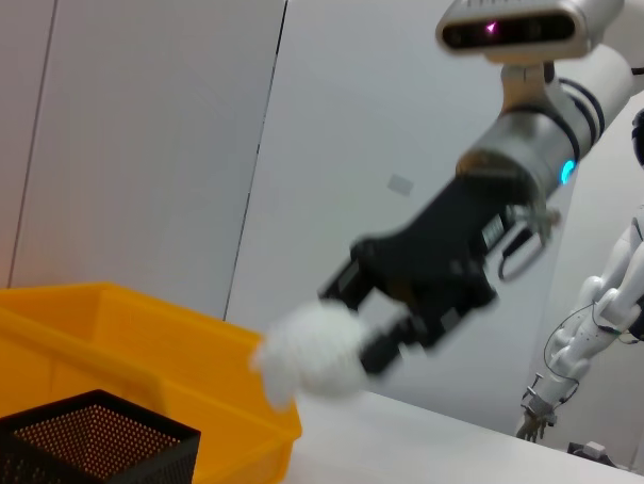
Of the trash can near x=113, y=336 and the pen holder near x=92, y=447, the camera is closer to the pen holder.
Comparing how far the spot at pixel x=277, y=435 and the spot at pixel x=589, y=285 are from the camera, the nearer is the spot at pixel x=277, y=435.
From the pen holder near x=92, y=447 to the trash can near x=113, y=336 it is 0.21 metres.
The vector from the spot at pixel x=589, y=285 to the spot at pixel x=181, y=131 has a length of 1.84 metres.
